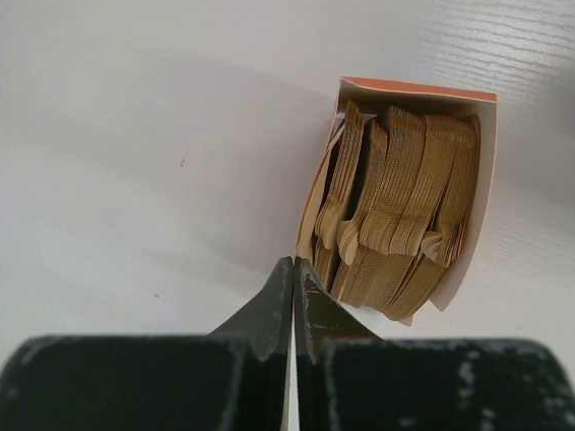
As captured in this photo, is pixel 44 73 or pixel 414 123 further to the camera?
pixel 44 73

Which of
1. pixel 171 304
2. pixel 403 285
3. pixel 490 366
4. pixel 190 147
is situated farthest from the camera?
pixel 171 304

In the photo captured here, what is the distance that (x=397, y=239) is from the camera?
15.9 cm

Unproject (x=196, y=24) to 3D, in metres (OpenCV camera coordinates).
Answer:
(-0.063, -0.131, 0.275)

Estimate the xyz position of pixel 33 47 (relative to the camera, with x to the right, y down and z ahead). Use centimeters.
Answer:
(-19.1, -12.6, 30.2)

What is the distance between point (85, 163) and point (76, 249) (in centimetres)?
6.9

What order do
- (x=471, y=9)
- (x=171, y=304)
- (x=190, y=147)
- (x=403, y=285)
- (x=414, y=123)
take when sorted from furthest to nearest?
1. (x=171, y=304)
2. (x=190, y=147)
3. (x=471, y=9)
4. (x=403, y=285)
5. (x=414, y=123)

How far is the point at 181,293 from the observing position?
0.304 meters

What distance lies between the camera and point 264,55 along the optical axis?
26.8 centimetres

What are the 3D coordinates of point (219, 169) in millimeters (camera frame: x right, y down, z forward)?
(-48, -33, 285)

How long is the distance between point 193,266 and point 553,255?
24.6cm

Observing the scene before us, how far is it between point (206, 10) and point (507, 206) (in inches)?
9.39

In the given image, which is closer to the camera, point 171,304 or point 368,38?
point 368,38

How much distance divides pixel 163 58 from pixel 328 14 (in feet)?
0.391

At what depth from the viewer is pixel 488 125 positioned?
0.134 m

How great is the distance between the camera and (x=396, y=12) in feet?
0.812

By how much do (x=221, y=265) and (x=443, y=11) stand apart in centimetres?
22.4

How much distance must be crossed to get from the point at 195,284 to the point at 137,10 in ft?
0.657

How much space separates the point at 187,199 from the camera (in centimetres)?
29.3

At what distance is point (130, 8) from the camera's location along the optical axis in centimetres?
28.2

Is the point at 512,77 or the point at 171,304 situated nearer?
the point at 512,77

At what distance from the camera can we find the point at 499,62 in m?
0.239

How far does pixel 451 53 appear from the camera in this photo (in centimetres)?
24.4
